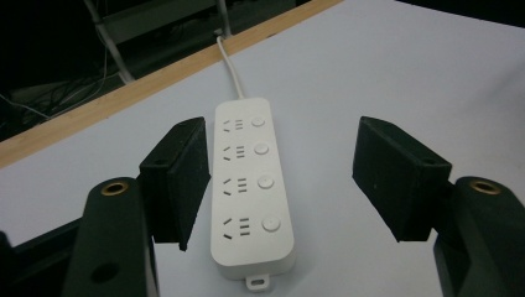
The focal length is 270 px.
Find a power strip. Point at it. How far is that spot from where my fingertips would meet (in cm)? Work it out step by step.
Where the fingertips would meet: at (286, 153), depth ≈ 11.2 cm
Power strip: at (251, 233), depth ≈ 22.3 cm
Forward = object depth − fingertip depth = 22.3 − 11.2 = 11.1 cm
Right of the fingertips ≈ -1.9 cm
Down from the fingertips ≈ 6.8 cm
Distance = √(forward² + right² + down²) = √(11.1² + (-1.9)² + 6.8²) = 13.2 cm
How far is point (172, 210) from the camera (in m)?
0.080
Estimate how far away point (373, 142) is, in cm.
9.8
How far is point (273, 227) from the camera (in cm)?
22.3
